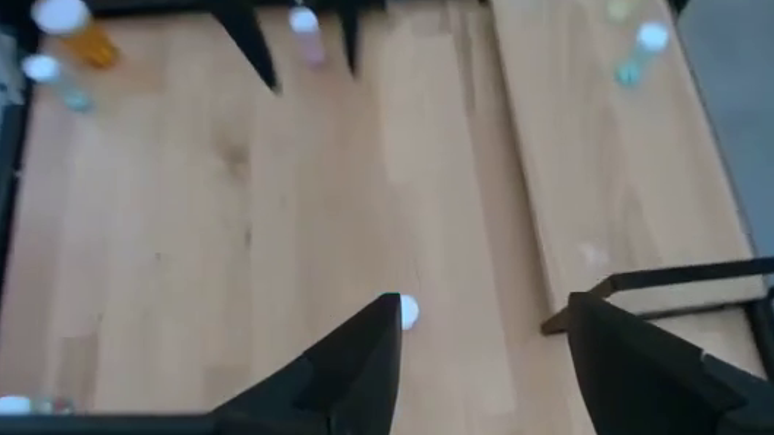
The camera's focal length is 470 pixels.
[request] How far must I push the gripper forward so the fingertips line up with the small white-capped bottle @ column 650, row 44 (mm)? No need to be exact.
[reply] about 375 millimeters
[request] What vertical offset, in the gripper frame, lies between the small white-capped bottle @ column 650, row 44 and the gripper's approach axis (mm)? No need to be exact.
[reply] 68 millimeters up
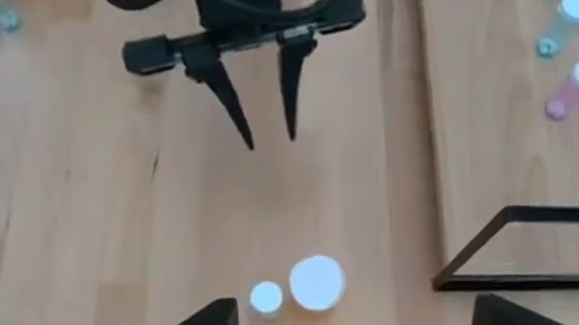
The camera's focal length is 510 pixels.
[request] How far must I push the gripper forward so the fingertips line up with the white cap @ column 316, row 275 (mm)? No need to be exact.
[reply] about 283 millimeters
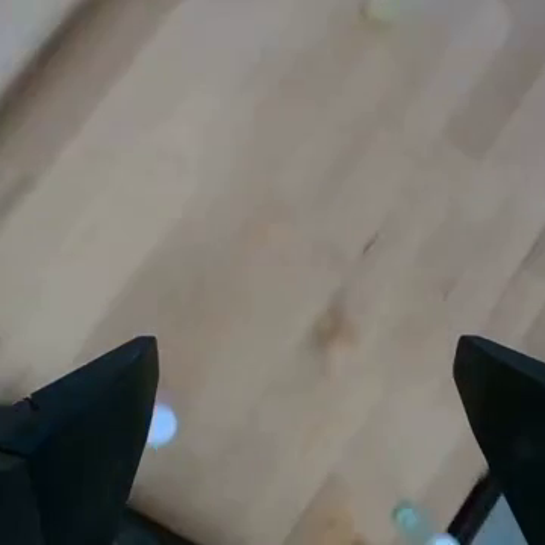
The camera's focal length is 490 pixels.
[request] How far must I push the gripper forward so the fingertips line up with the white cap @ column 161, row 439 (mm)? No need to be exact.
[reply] about 174 millimeters
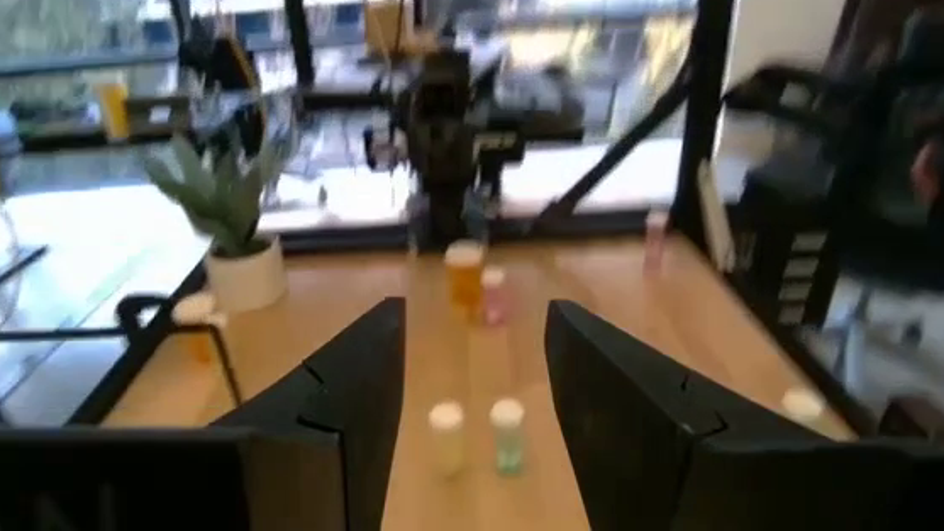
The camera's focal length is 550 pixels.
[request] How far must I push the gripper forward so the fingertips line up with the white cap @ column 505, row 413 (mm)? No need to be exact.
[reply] about 274 millimeters
